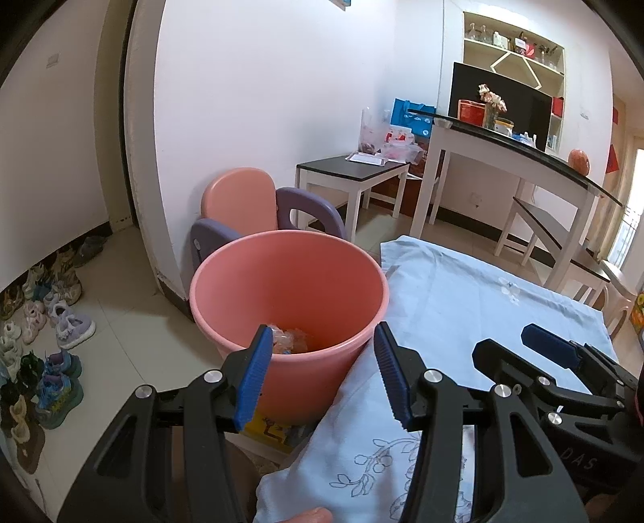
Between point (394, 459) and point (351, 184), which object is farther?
point (351, 184)

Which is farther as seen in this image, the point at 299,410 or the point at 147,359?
the point at 147,359

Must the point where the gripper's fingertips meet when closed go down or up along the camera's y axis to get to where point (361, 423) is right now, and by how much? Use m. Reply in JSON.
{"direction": "down", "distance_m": 0.087}

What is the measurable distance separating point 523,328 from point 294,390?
22.1cm

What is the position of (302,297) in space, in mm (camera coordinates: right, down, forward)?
(-32, 50, 392)

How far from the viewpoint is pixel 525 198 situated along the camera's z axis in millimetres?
1316

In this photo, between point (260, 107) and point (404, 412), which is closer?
point (404, 412)

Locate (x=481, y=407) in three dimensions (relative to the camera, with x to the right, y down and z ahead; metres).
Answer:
(0.054, 0.049, 0.061)

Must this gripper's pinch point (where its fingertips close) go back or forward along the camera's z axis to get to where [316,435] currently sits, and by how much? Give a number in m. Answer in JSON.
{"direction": "forward", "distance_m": 0.041}

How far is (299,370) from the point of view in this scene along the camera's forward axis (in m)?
0.195

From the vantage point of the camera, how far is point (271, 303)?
0.395 m

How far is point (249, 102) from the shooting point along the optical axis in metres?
0.668

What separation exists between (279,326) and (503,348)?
0.374m

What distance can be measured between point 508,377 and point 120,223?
1.988 meters

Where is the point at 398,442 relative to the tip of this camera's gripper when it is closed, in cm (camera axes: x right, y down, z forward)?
(5.9, 10.3, 2.0)

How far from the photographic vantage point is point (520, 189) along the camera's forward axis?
128.3cm

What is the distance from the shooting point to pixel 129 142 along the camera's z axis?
539mm

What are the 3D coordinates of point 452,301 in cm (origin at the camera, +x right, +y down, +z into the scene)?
(18.1, 5.0, 31.0)

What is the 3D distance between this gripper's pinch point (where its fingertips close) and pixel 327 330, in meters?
0.278

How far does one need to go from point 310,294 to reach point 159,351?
67.4 cm

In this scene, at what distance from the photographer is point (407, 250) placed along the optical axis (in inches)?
15.20

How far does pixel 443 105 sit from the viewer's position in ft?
4.640

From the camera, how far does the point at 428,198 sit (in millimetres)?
775

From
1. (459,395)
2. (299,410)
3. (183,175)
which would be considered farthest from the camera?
(183,175)

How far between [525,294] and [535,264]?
1757mm

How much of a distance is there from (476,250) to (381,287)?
159.7cm

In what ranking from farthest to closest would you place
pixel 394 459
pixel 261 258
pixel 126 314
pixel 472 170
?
pixel 472 170, pixel 126 314, pixel 261 258, pixel 394 459
